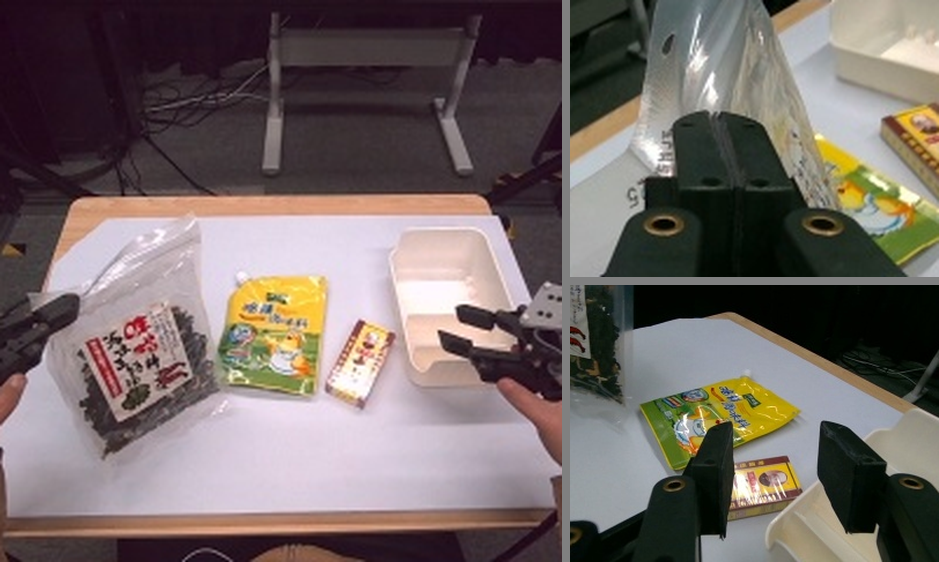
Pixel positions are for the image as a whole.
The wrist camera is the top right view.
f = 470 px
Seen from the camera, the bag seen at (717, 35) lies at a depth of 145 mm.
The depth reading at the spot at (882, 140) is 499 mm.
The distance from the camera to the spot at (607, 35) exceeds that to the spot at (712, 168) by 2311 mm.
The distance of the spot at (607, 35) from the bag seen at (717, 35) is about 2438 mm.
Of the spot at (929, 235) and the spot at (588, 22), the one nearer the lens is the spot at (929, 235).
